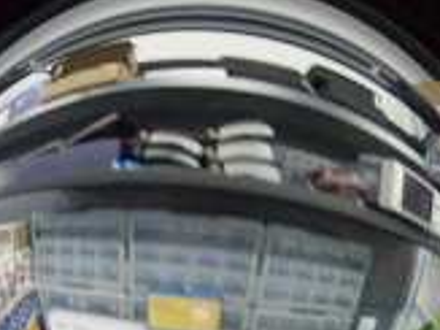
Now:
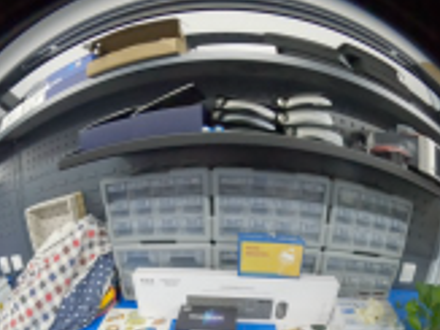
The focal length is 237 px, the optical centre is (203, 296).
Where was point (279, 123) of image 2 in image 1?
[206, 158]
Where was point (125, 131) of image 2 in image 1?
[51, 165]
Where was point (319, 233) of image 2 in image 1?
[247, 288]
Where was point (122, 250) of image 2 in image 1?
[45, 289]
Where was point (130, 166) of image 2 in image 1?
[69, 200]
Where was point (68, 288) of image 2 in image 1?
out of view
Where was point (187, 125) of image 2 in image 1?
[103, 162]
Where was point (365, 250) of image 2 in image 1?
[307, 307]
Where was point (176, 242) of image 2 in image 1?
[92, 287]
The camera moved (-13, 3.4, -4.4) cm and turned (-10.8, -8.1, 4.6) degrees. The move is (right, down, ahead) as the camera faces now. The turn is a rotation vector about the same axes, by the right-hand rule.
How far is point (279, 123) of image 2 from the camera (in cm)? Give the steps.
Same point in image 1: (206, 158)
Lens distortion: too large to triangulate
Estimated depth ≈ 38.8 cm
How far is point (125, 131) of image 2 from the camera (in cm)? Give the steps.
Same point in image 1: (51, 165)
Lens distortion: too large to triangulate
Estimated depth ≈ 39.3 cm
